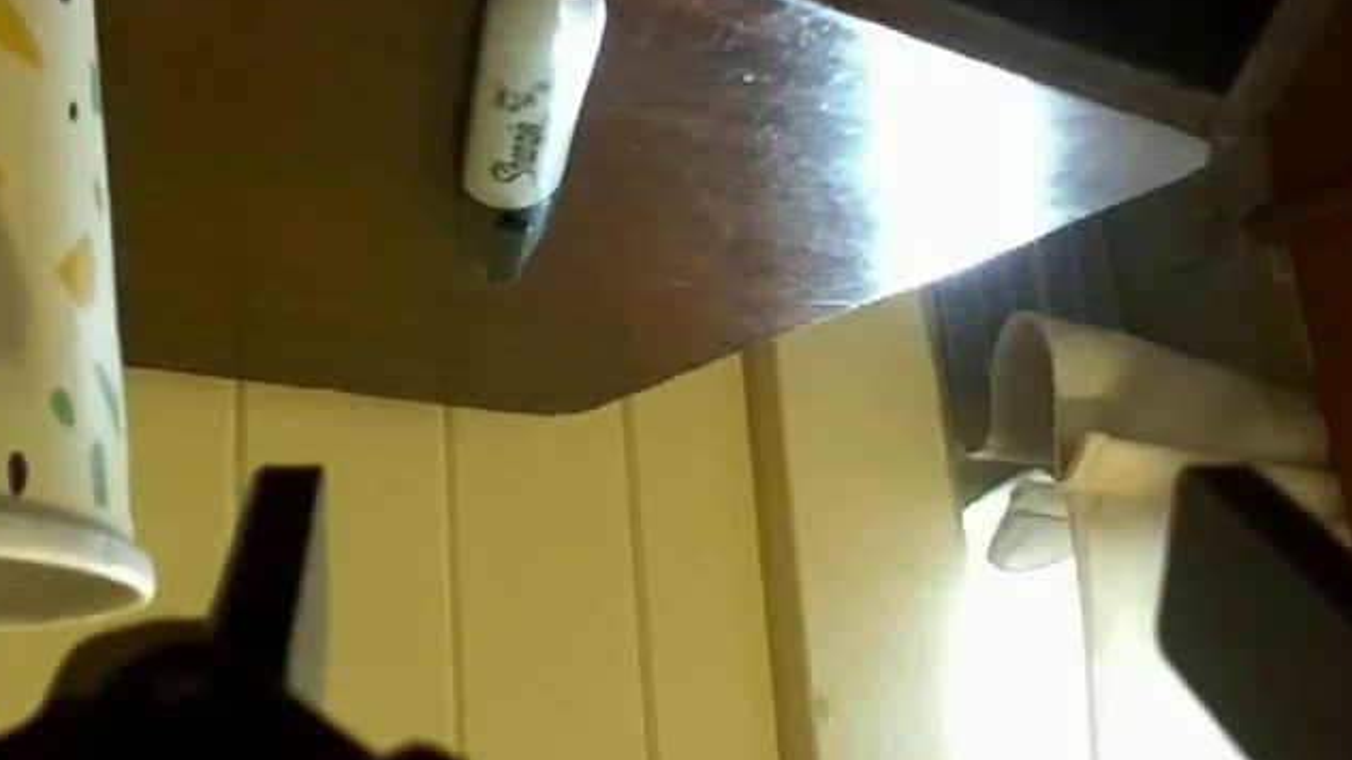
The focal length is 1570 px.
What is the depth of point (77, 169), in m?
0.197
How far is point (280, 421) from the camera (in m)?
0.514
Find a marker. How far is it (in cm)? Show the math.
Position in the image: (541, 71)
Edge pixels: (471, 94), (579, 112)
Span in pixels = √((579 − 471)² + (112 − 94)²) = 109 px
Physical span ≈ 2.0 cm
Distance from the camera = focal length × physical span ÷ span in pixels = 1570 × 2.0 ÷ 109 = 28.8 cm
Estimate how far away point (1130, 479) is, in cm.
68.7
